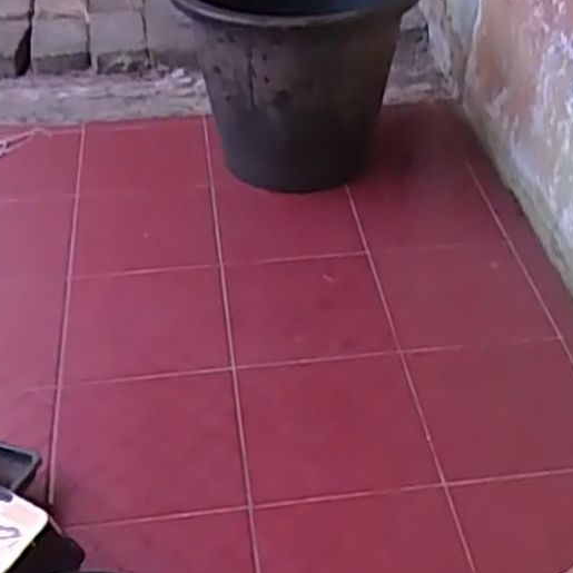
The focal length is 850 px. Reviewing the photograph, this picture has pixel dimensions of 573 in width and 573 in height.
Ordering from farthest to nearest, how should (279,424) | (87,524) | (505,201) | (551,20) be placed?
(505,201) > (551,20) > (279,424) > (87,524)

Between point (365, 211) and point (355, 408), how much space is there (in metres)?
0.349

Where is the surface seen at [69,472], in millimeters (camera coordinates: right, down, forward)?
(-223, 192, 869)

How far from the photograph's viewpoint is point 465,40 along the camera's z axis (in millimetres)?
1496

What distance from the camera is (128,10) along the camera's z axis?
1642mm

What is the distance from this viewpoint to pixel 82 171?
1.328 m

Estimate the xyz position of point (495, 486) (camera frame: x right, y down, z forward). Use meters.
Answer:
(0.217, 0.207, 0.865)

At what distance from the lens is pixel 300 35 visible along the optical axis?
1.081m

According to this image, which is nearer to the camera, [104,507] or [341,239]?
[104,507]

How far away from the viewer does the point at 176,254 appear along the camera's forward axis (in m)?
1.146

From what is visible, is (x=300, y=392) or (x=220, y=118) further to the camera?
(x=220, y=118)

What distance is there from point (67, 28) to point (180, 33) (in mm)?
256

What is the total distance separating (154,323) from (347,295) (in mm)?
252

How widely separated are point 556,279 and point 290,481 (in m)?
0.479

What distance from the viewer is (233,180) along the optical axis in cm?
130.1

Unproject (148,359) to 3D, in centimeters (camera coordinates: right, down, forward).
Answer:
(-16.2, 8.7, 100.1)

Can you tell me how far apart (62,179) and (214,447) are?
58.9 centimetres

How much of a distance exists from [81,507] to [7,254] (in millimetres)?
467

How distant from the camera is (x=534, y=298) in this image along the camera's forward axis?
3.511 feet

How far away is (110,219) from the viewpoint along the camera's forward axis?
1.243 meters

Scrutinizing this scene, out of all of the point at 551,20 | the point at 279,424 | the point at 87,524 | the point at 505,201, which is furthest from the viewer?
the point at 505,201

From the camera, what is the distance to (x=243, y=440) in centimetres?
91.4

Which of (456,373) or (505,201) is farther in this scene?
(505,201)
